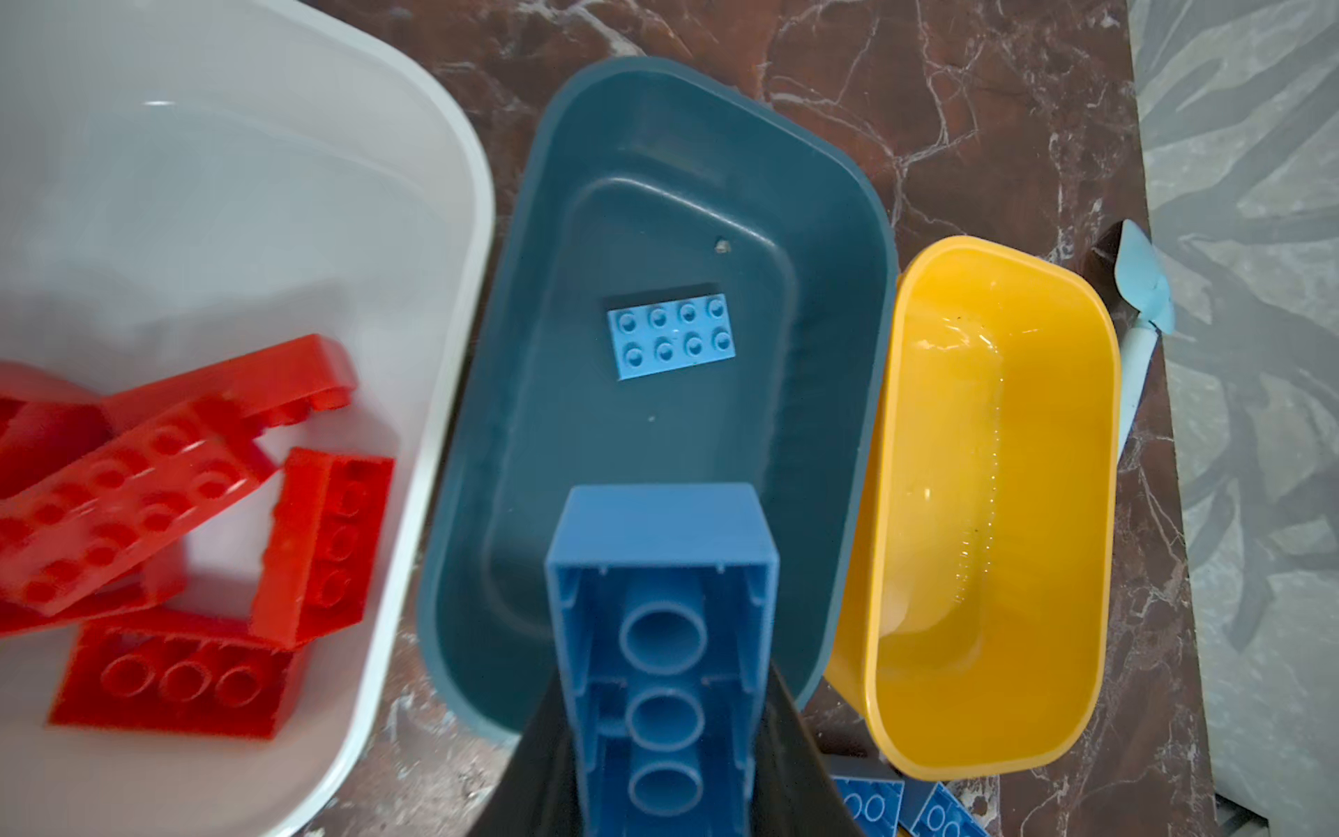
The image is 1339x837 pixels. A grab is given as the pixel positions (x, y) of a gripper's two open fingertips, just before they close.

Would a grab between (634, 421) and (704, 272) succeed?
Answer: No

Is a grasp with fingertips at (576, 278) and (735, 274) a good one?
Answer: No

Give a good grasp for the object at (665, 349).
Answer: [[659, 282], [679, 391]]

